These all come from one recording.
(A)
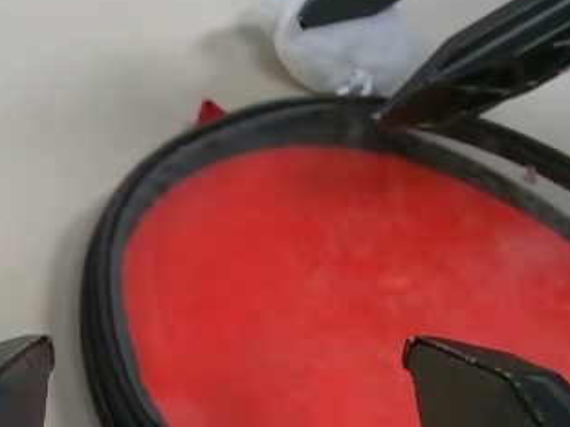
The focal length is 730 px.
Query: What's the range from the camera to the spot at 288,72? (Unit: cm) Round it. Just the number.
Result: 32
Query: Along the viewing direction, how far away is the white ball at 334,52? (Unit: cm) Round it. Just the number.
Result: 29
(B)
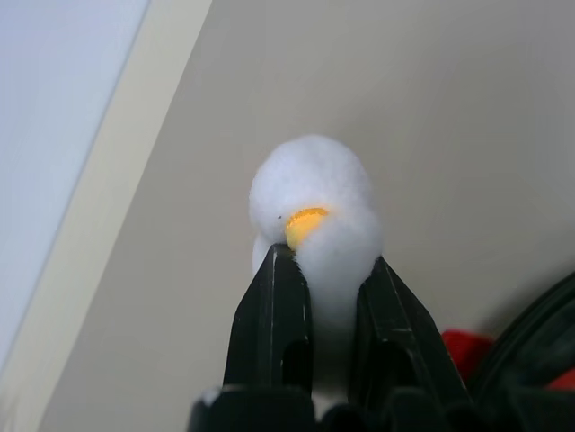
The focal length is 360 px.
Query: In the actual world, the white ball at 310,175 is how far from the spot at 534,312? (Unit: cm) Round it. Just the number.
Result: 8
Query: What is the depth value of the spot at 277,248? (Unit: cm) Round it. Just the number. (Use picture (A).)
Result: 23
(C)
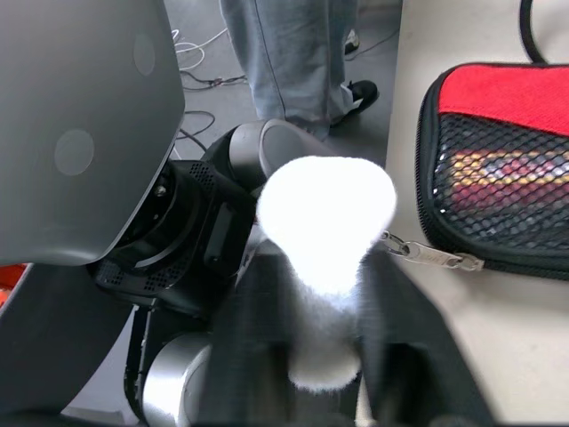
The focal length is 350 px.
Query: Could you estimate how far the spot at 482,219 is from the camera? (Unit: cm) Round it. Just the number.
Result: 16
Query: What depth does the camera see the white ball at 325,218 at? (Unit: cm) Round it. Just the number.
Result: 8
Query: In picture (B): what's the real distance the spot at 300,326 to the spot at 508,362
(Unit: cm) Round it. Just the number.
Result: 8
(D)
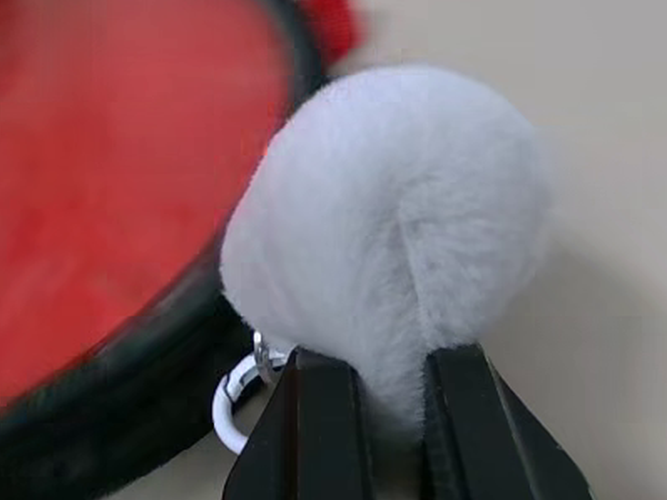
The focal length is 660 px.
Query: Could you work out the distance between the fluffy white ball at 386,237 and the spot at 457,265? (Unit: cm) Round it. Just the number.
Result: 1
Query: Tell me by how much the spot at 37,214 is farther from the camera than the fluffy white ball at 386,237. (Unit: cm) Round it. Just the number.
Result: 7
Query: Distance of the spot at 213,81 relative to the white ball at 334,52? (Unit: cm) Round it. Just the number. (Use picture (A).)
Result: 5
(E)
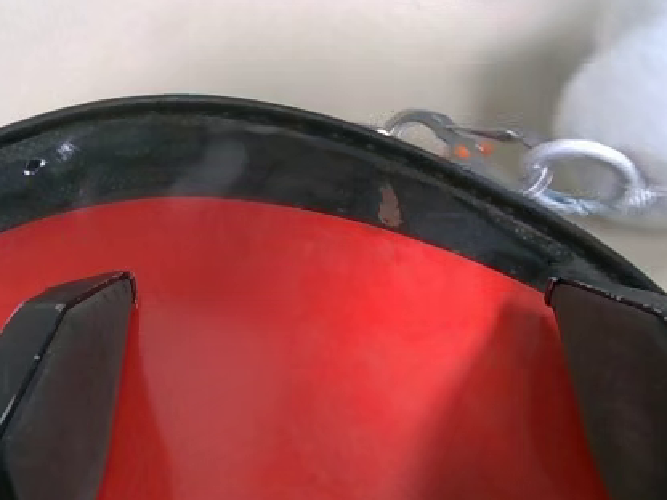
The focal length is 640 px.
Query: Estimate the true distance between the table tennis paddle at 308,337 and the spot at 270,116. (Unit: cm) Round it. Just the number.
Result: 4
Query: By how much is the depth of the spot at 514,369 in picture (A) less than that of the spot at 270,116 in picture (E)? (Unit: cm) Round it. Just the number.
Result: 4
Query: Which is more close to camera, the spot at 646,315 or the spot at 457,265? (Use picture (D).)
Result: spot at 457,265
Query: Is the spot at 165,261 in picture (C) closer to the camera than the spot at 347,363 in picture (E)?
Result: no
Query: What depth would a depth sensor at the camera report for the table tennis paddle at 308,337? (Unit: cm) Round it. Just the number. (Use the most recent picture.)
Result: 10
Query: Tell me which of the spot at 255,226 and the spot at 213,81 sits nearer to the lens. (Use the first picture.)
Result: spot at 255,226
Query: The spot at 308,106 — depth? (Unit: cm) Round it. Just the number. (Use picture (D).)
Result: 9
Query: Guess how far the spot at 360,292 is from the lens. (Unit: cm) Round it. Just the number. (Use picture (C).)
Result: 7
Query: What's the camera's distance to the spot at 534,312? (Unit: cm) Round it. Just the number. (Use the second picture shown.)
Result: 10
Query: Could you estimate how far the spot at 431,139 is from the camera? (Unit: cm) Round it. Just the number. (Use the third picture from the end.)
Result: 19
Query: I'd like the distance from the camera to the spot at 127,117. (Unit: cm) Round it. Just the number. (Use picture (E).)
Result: 12
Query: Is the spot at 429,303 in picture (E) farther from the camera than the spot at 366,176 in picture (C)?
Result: yes
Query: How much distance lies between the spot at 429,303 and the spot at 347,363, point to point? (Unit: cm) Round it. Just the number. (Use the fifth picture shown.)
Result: 2
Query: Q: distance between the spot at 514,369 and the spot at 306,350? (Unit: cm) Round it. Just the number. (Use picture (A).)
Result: 12
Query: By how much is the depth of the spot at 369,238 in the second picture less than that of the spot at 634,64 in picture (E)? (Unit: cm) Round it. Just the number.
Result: 4
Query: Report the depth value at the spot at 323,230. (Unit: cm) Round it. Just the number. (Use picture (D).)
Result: 8
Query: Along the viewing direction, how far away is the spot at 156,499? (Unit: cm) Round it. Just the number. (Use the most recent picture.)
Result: 9
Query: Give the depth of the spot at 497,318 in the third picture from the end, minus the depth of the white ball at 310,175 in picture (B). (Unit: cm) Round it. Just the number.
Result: 8
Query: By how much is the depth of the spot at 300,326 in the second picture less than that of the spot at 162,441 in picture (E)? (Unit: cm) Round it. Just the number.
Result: 3
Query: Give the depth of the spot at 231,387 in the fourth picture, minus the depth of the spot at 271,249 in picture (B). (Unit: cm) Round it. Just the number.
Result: 4
